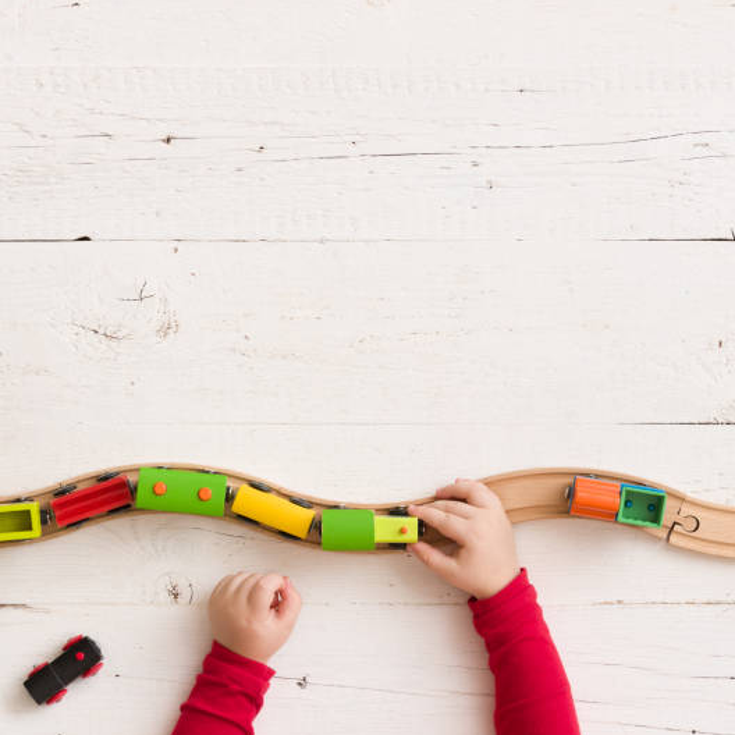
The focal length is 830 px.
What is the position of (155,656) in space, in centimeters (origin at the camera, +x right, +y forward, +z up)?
(-20, 77, -27)

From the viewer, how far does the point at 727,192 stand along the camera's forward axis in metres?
0.78

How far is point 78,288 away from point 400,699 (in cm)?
49

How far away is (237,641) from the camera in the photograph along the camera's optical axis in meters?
0.74

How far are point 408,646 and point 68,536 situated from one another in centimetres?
33

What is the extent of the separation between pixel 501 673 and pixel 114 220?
0.54m

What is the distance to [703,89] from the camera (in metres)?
0.78

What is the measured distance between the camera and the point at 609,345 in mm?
782

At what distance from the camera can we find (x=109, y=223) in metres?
0.76

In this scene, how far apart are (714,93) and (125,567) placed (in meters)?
0.71

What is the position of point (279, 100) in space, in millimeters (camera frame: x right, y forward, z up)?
(-82, 764, 248)

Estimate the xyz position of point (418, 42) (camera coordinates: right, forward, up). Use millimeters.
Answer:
(48, 768, 304)

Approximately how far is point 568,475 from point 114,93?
0.55 m

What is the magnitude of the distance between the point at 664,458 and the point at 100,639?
1.82 feet

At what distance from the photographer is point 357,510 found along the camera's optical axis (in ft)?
2.41

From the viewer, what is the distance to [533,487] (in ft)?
2.49

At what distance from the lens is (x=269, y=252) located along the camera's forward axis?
0.77 meters

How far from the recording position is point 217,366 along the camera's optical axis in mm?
768
